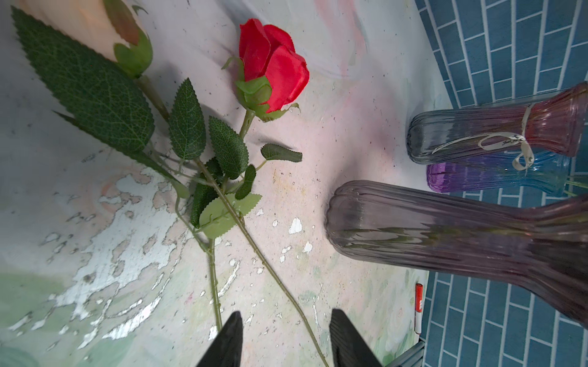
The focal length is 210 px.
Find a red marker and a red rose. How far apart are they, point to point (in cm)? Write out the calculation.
Red marker: pixel (419, 305), depth ~ 57.1 cm
Red rose: pixel (268, 55), depth ~ 15.1 cm
Difference across the image ~ 53.5 cm
Depth difference = 57.1 - 15.1 = 42.0 cm
Distance = sqrt(difference across the image**2 + depth difference**2) = sqrt(53.5**2 + 42.0**2) = 68.0 cm
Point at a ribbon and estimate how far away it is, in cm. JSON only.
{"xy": [515, 139], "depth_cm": 32.4}
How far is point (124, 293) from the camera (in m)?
0.142
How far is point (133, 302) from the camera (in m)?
0.146
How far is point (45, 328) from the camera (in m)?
0.119
